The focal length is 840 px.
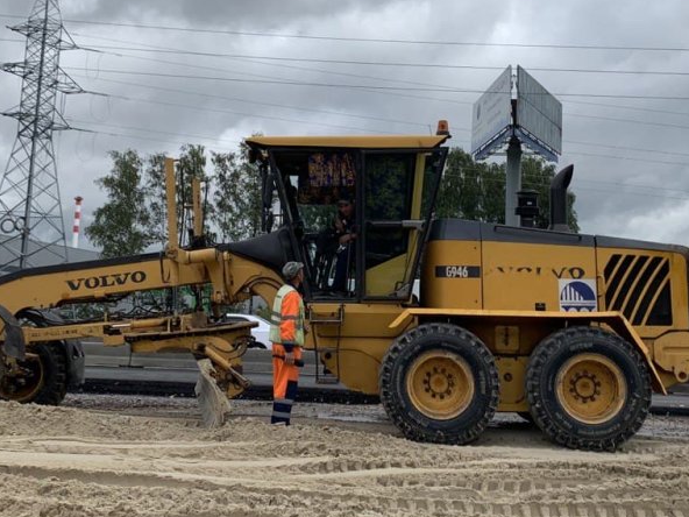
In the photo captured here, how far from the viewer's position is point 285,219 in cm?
822

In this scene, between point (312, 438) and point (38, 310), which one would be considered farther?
point (38, 310)

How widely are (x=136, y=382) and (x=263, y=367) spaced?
5.16 metres

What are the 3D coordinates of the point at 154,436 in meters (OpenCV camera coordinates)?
(-1.54, 1.43, 6.91)

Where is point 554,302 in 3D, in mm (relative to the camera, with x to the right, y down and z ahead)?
(1961, 402, 7927)

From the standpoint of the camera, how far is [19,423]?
22.7ft

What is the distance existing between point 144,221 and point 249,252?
22.7 metres

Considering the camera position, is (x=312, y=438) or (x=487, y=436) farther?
(x=487, y=436)

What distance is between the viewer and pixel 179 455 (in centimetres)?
603

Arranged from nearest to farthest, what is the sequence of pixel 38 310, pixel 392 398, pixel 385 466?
pixel 385 466, pixel 392 398, pixel 38 310

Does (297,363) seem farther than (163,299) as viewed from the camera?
No

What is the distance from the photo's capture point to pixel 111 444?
251 inches

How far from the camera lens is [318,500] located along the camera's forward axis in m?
4.99

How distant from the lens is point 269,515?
4610 millimetres

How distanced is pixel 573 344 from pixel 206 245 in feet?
12.2

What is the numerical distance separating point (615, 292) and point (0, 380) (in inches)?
234

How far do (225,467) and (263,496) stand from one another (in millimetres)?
822

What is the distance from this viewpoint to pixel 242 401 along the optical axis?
11445mm

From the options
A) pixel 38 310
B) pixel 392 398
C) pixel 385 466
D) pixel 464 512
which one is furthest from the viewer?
pixel 38 310

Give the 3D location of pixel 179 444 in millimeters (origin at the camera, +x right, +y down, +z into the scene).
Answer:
(-1257, 1410, 6508)

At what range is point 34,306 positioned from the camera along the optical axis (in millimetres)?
8725

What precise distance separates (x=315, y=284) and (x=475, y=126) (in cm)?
2175

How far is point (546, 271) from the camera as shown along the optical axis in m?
7.96
